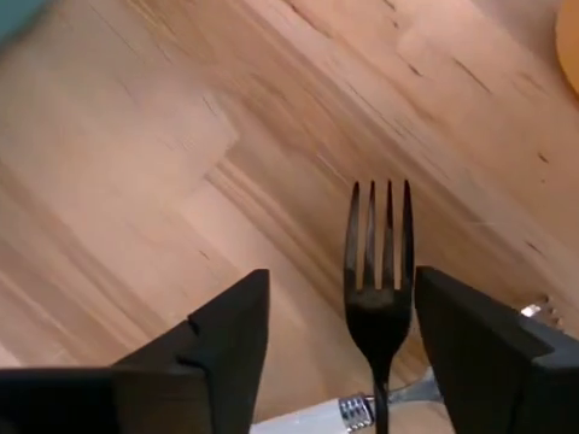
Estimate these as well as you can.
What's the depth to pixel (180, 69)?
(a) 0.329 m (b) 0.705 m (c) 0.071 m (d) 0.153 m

d

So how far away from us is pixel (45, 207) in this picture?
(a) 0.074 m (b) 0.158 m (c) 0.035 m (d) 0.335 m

b

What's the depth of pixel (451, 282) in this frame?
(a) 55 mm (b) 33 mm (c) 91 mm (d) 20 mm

c

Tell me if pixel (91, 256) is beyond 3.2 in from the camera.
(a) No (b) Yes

b

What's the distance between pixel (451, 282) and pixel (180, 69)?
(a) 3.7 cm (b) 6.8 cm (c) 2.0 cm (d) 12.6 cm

d

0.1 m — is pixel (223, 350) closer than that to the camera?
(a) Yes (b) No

a

